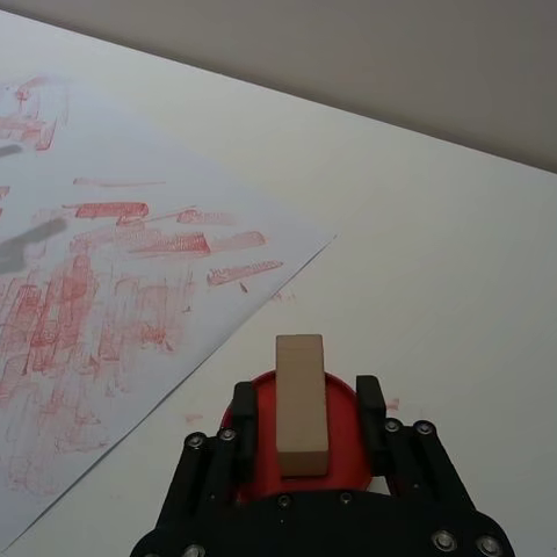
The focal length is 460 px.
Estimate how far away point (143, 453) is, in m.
0.188
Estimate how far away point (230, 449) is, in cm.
14.1
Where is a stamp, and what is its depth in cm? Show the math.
Location: (302, 406)
Endpoints: (300, 334), (303, 476)
Apparent size = √((303 − 300)² + (476 − 334)²) = 142 px
Real size ≈ 4.8 cm
Depth = focal length × real size ÷ apparent size = 460 × 4.8 ÷ 142 = 15.5 cm
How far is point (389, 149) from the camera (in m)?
0.325
